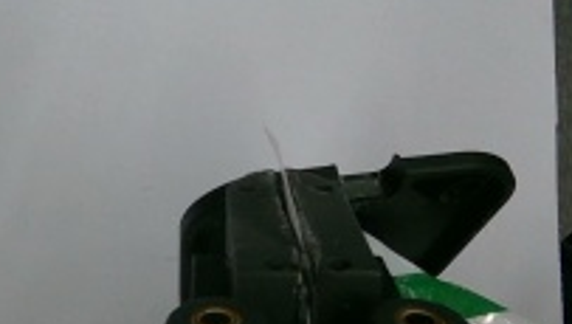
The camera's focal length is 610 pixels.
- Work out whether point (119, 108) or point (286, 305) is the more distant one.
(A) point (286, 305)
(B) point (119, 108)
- B
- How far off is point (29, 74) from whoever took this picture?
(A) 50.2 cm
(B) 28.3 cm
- B
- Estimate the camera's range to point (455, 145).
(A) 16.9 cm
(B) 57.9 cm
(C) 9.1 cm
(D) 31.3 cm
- D
